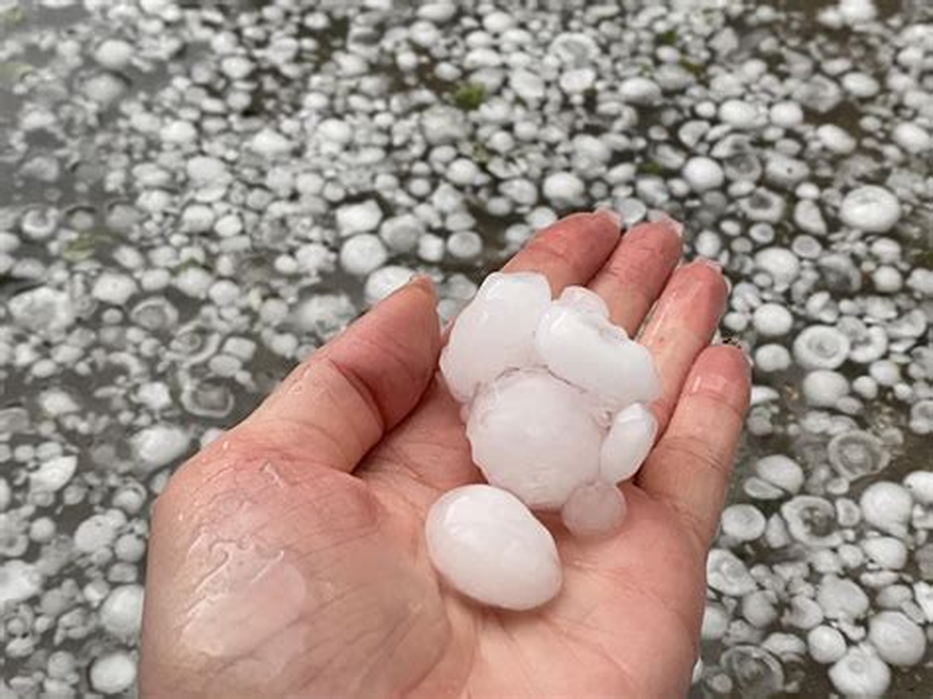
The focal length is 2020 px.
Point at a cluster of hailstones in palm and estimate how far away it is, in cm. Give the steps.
Position in the image: (536, 434)
Opposite edges: (504, 607), (567, 288)
Span in the image = √((567 − 504)² + (607 − 288)²) = 325 px
Physical span ≈ 6.3 cm
Depth = focal length × physical span / span in the image = 2020 × 6.3 / 325 = 39.2 cm
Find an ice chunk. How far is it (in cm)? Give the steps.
Position in the image: (534, 438)
Opposite edges: (491, 384), (577, 487)
Span in the image = √((577 − 491)² + (487 − 384)²) = 134 px
Physical span ≈ 2.6 cm
Depth = focal length × physical span / span in the image = 2020 × 2.6 / 134 = 39.2 cm
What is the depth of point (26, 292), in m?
0.492
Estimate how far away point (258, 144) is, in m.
0.526
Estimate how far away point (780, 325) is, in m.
0.485
